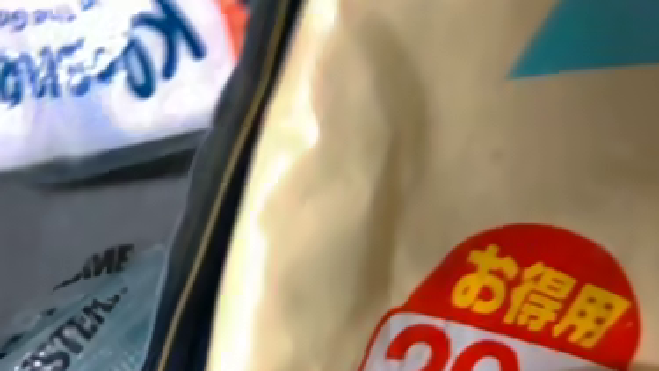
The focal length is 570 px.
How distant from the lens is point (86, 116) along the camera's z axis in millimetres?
69

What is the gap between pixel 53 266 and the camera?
92 mm

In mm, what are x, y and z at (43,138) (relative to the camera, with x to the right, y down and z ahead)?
(-35, -6, 70)

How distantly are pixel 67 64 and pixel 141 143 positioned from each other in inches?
0.48

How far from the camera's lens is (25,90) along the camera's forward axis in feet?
0.228

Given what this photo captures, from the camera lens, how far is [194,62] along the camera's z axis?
0.224ft

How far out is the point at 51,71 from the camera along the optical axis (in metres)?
0.069

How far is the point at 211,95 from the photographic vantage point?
0.225 ft

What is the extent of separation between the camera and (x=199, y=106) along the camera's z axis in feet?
0.225

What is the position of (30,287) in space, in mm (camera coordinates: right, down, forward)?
(-49, 17, 92)

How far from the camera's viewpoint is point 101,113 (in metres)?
0.069

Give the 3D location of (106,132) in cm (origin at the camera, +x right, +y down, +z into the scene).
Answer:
(-2.7, -0.6, 7.0)

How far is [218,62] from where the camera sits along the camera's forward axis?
0.068m
